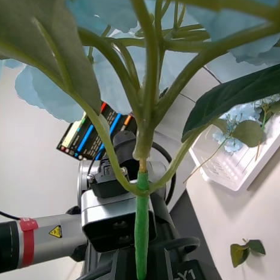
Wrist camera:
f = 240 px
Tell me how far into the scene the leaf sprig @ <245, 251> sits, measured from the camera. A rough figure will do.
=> 0.6 m
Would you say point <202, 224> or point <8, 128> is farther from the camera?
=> point <8, 128>
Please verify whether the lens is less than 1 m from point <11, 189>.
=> no
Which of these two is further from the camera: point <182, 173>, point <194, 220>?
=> point <182, 173>
